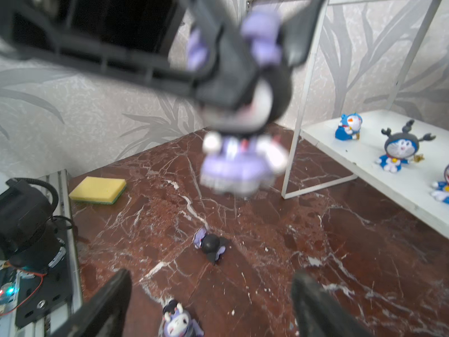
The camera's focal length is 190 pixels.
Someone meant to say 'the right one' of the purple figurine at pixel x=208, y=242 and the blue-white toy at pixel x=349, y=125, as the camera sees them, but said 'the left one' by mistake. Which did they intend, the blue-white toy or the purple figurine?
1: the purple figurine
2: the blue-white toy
2

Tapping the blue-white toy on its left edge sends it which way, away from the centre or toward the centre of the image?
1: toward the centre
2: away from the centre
2

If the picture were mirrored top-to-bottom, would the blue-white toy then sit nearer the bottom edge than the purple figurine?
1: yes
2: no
1

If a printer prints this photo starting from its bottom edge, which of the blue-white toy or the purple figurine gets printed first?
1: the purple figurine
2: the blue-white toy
1

